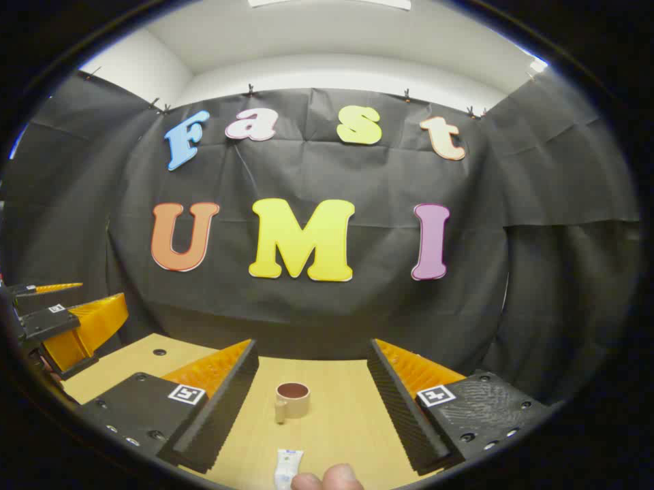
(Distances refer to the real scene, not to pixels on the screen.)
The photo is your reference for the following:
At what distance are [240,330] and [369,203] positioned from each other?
742 millimetres

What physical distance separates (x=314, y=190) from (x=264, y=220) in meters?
0.23

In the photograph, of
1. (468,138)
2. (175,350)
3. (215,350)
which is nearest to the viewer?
(175,350)

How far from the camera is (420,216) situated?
2.587ft

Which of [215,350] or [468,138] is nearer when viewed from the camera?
[215,350]

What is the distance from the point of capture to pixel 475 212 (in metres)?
0.82

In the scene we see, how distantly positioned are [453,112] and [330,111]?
2.512 ft

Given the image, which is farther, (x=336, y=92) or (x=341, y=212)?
(x=336, y=92)

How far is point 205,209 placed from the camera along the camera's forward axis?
2.617ft

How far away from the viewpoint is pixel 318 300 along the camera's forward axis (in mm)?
758

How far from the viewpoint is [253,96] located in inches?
36.05

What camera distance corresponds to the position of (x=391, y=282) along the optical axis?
76.0cm

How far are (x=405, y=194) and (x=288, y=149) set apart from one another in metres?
0.54

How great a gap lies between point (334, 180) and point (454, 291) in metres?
0.71

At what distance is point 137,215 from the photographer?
2.465 feet

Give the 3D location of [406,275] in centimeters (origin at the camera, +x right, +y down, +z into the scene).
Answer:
(29.1, 12.6, 76.3)

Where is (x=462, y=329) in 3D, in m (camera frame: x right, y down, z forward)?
(0.599, 0.406, 0.762)

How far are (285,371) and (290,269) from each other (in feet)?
1.38

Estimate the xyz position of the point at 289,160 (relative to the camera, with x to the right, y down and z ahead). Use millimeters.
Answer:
(-153, -399, 849)

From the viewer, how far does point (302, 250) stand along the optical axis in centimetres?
78.1

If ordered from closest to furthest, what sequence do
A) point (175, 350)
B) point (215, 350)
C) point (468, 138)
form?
point (175, 350), point (215, 350), point (468, 138)

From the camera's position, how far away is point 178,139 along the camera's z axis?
863 mm

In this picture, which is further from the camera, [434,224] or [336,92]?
[336,92]
